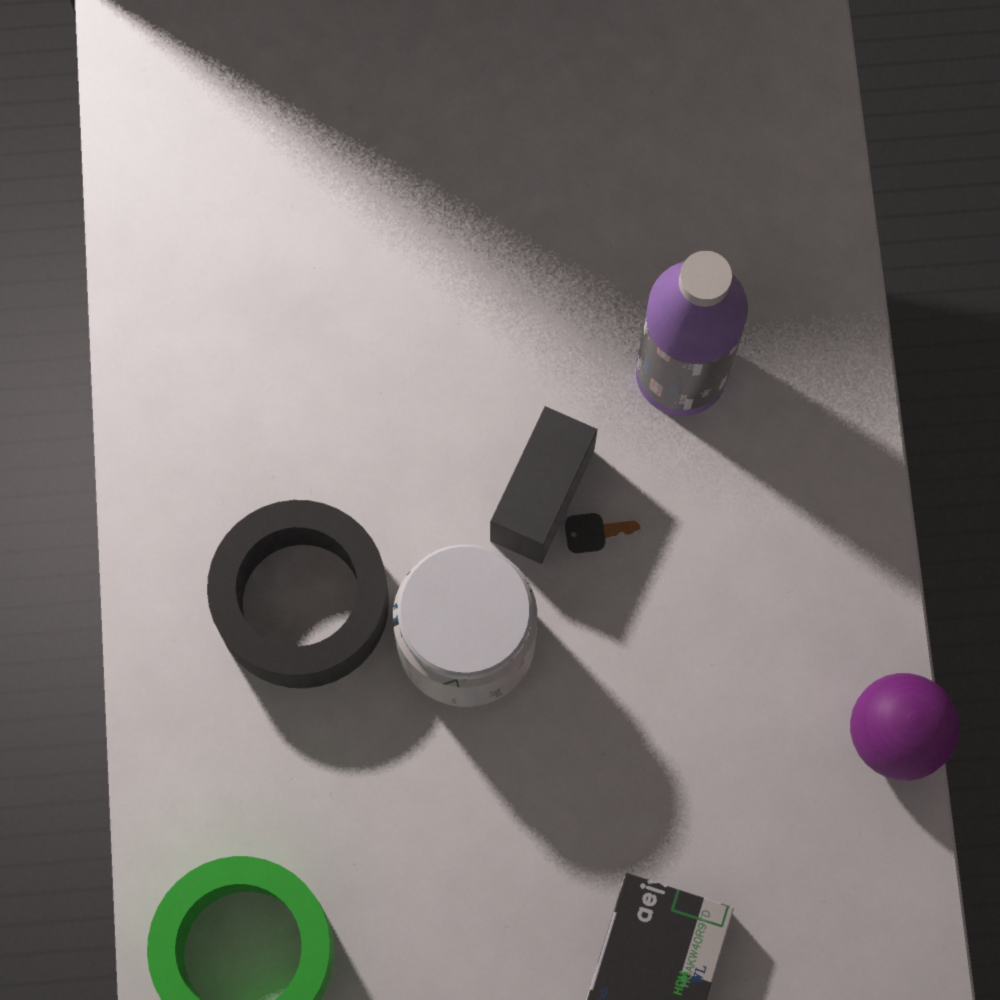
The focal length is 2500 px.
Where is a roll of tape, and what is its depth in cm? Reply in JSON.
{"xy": [225, 883], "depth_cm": 150.9}
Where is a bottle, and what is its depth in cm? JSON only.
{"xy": [691, 334], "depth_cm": 149.5}
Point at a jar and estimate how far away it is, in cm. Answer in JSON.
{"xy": [465, 625], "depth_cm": 150.2}
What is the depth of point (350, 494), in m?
1.620
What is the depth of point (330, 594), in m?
1.603
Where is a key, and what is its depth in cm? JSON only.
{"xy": [593, 532], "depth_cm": 161.1}
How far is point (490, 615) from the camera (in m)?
1.504
